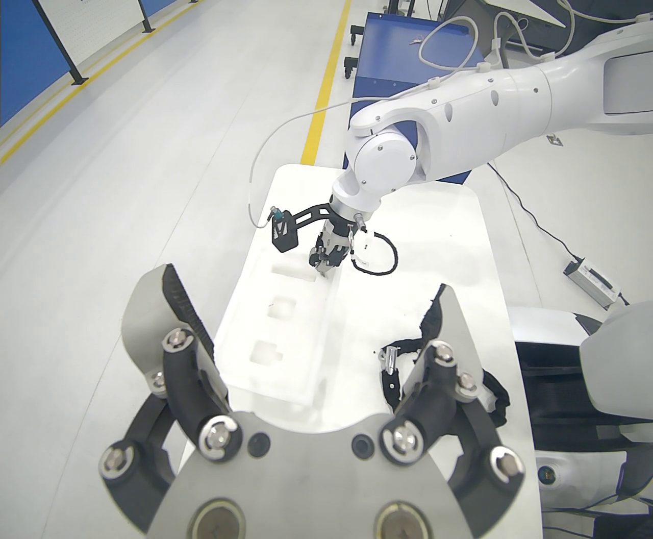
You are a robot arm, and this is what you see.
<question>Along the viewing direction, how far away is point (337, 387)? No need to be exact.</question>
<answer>44 cm.</answer>
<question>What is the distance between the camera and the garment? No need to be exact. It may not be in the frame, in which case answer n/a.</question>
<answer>n/a</answer>
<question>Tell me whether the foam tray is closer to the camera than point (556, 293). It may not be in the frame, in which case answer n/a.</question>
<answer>Yes.</answer>
